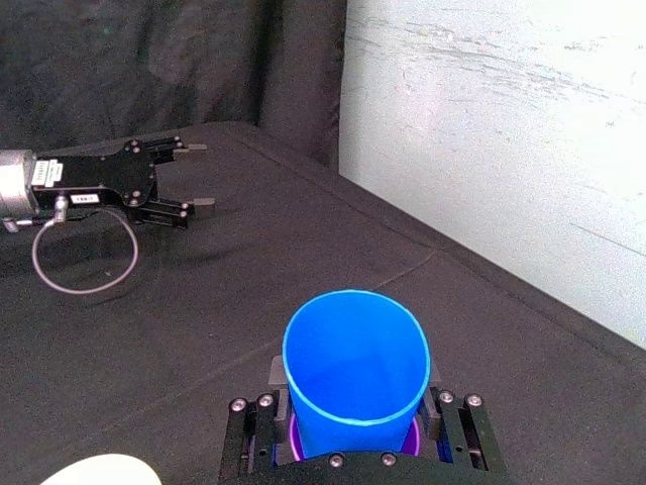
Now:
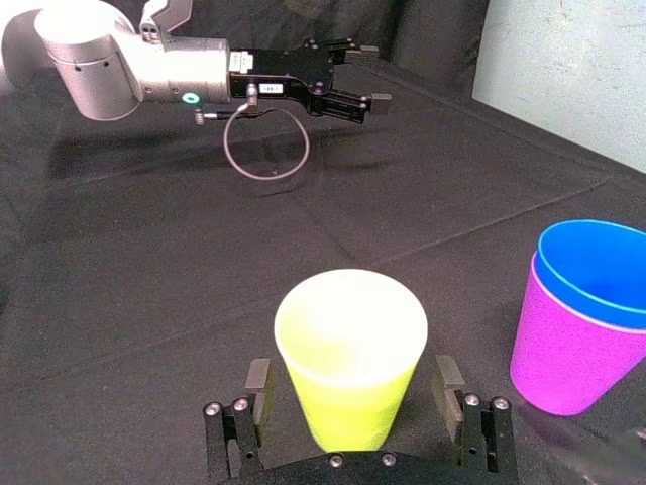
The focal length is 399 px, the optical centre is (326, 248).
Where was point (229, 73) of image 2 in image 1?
[31, 187]
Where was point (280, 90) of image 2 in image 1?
[95, 199]
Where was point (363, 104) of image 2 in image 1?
[184, 212]
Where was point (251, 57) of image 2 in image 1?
[61, 166]
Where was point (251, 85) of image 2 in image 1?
[60, 198]
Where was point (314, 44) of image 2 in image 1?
[136, 147]
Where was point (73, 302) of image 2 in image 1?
out of view
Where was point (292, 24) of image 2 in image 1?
[150, 93]
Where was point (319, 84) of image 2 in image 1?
[136, 194]
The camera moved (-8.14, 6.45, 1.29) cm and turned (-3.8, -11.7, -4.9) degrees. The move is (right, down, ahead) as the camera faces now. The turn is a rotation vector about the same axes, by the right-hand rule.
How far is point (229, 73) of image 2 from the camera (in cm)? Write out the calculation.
In image 1: (31, 187)
Lens distortion: small
With the camera's turn undone = (31, 187) rotated by (3.8, 11.7, 4.9) degrees = (145, 149)
Disparity in x = 145 − 229 = -84 px
Pixels from centre = 145 − 326 = -181 px
Depth = (focal length × move right − pixels from centre × move ahead) ÷ disparity = (399 × (-8.14) − (-181) × 1.29) ÷ (-84) = (-3247.86 − (-233.49)) ÷ (-84) = -3014.37 ÷ (-84) = 35.9 cm
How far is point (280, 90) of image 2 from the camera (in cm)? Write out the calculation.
In image 1: (95, 199)
Lens distortion: small
With the camera's turn undone = (95, 199) rotated by (3.8, 11.7, 4.9) degrees = (197, 163)
Disparity in x = 197 − 280 = -83 px
Pixels from centre = 197 − 326 = -129 px
Depth = (focal length × move right − pixels from centre × move ahead) ÷ disparity = (399 × (-8.14) − (-129) × 1.29) ÷ (-83) = (-3247.86 − (-166.41)) ÷ (-83) = -3081.45 ÷ (-83) = 37.1 cm
